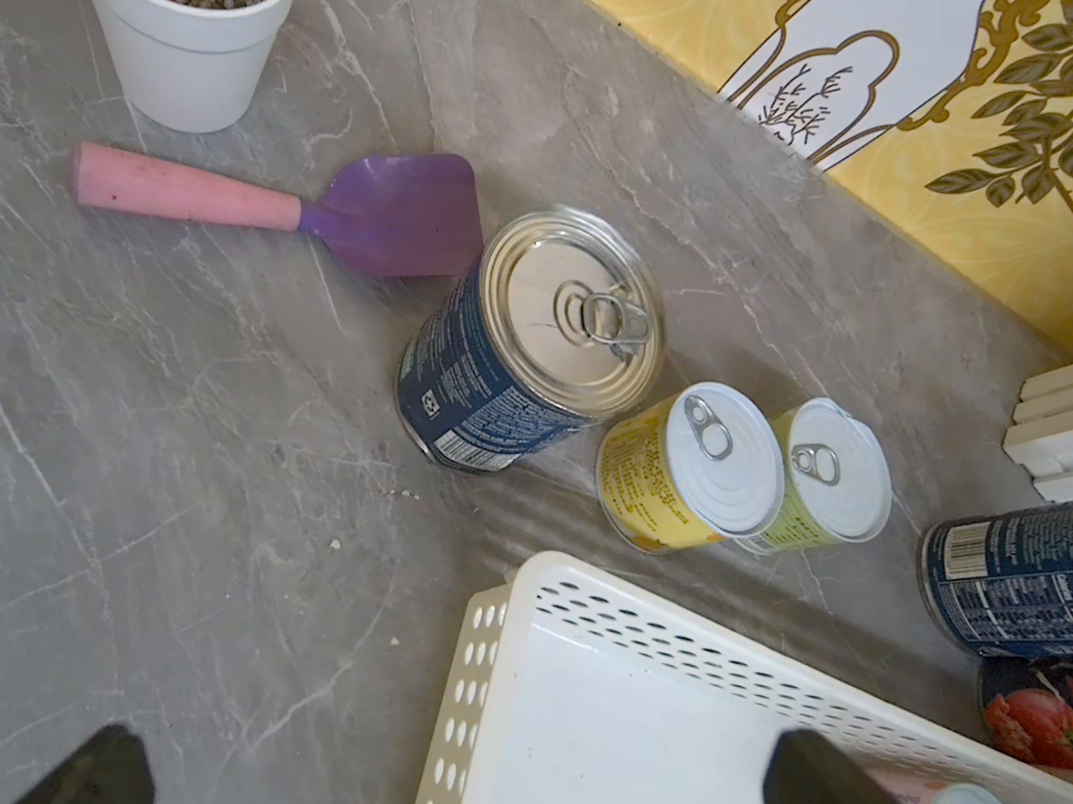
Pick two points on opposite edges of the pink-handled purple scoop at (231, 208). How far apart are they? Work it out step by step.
True span: about 19.5 cm
Opposite edges: (84, 204), (479, 217)
Span in pixels = sqrt((479 - 84)^2 + (217 - 204)^2) = 395 px
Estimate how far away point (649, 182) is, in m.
0.463
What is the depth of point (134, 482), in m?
0.282
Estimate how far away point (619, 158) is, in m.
0.458
